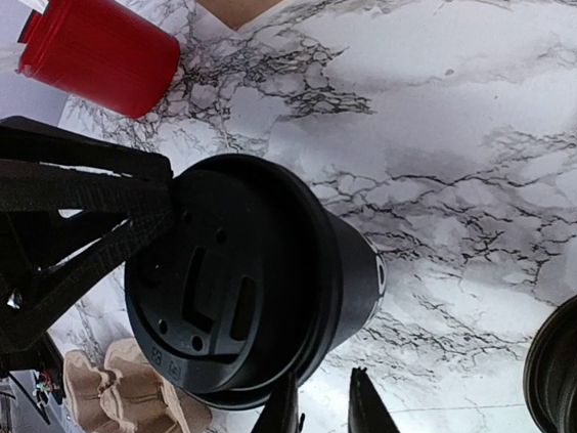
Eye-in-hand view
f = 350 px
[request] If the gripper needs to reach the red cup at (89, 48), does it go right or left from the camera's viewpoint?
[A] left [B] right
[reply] A
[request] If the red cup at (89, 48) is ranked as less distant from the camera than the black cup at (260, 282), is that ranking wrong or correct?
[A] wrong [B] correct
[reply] A
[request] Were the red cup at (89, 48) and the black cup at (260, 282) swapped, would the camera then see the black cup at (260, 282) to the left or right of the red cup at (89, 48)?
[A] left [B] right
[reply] A
